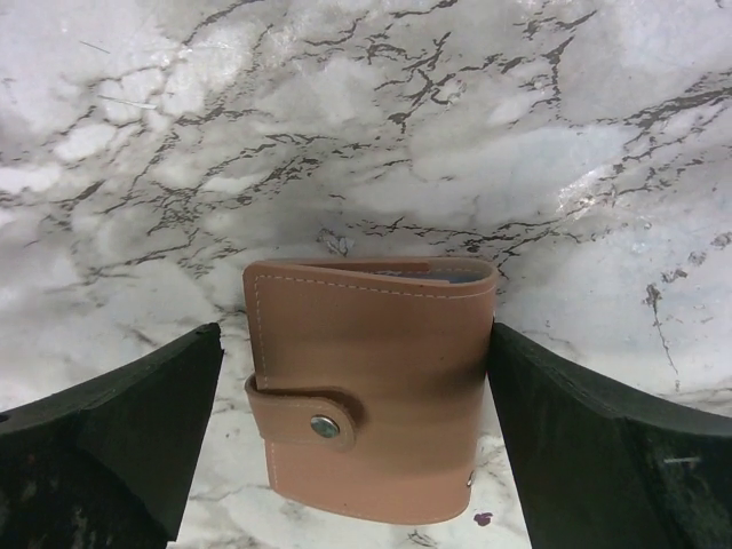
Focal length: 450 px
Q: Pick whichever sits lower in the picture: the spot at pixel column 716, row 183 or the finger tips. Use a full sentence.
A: In the picture, the finger tips appear lower than the spot at pixel column 716, row 183.
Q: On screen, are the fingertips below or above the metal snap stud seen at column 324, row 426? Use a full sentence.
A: The fingertips appear above the metal snap stud seen at column 324, row 426 in the frame.
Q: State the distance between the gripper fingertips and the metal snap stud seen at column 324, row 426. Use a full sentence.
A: The Euclidean distance from the gripper fingertips to the metal snap stud seen at column 324, row 426 is 1.2 in.
